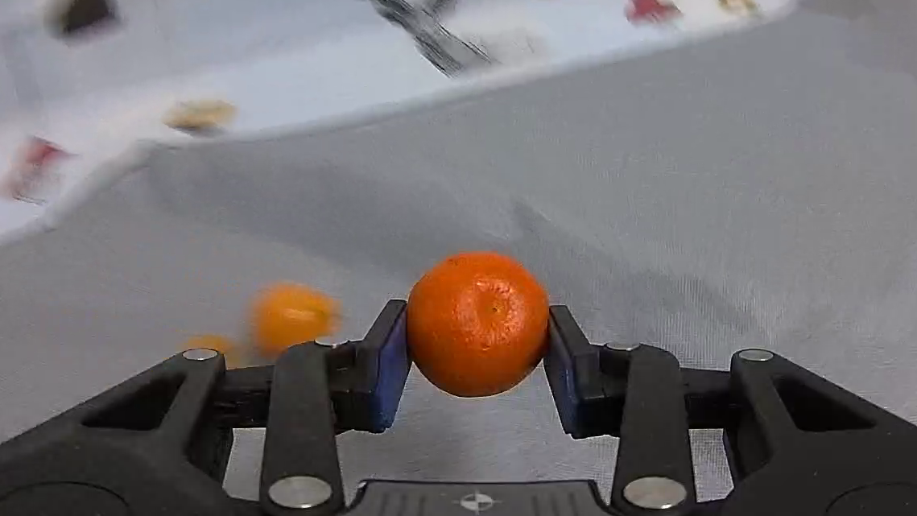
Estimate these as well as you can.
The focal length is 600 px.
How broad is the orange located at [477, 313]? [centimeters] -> 3.0 cm
